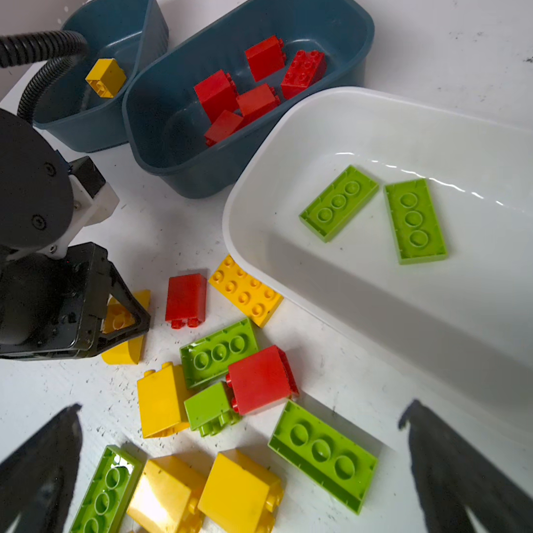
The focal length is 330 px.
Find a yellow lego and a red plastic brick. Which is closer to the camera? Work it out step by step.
Yellow lego: at (245, 292), depth ≈ 27.9 cm
Red plastic brick: at (261, 381), depth ≈ 22.5 cm
Comparison: 22.5 < 27.9
Closer to the camera: red plastic brick
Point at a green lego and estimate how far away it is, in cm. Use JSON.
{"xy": [333, 461], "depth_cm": 21.2}
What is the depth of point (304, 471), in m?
0.210
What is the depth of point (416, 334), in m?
0.232
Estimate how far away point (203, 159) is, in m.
0.286
